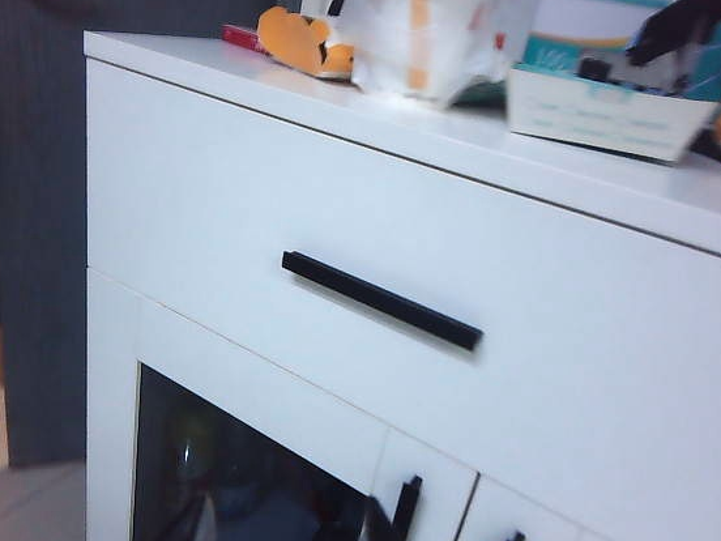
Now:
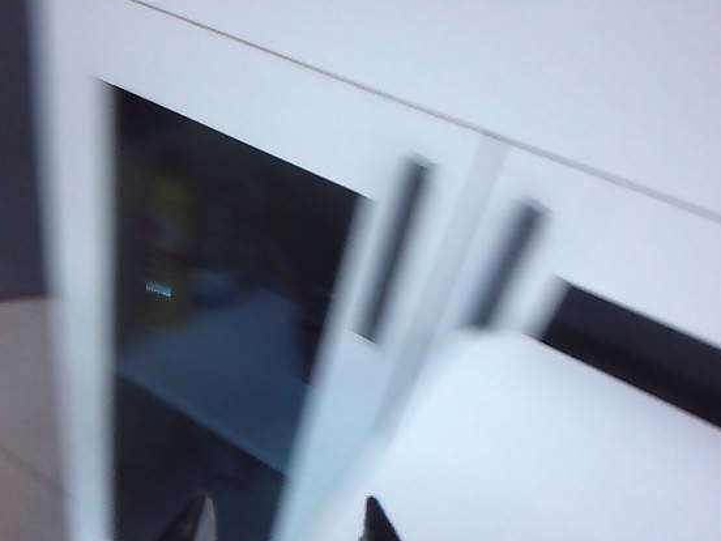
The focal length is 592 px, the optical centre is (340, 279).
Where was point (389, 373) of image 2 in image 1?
out of view
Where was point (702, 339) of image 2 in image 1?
out of view
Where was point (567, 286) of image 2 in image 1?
out of view
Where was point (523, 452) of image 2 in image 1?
out of view
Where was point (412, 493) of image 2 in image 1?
out of view
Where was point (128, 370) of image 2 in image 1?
out of view
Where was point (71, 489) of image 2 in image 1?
out of view
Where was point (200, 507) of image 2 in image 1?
on the gripper
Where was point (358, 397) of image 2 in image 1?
out of view
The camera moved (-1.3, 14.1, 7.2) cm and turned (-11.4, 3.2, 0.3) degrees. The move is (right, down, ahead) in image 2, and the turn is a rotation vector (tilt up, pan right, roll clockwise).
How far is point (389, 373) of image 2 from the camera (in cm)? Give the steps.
Match in image 1: out of view, so can't triangulate
Depth by eye ≈ 47.7 cm
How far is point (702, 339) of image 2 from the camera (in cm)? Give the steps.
Match in image 1: out of view, so can't triangulate
Depth by eye ≈ 35.6 cm
